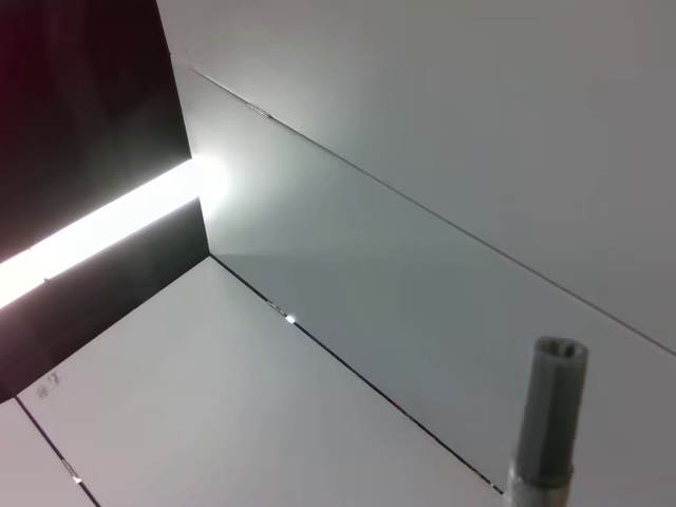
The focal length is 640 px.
The camera is separated from the spot at (602, 113) by 496 millimeters.
From the camera, the spot at (128, 449) is more distant than the spot at (635, 107) by 519 millimeters.
In camera coordinates, the spot at (35, 37) has a depth of 2704 millimeters.
Depth-wise, of the spot at (372, 200) and the spot at (255, 333), the nearer is the spot at (372, 200).
The spot at (382, 214) appears at a camera distance of 772 millimeters.
The distance of the spot at (255, 333) from the spot at (35, 37) is about 2215 millimeters.
Going straight from the spot at (635, 107) to the spot at (602, 113) covers 26 millimeters.
The estimated distance from the spot at (382, 214) to the spot at (128, 449) is 561 millimeters.
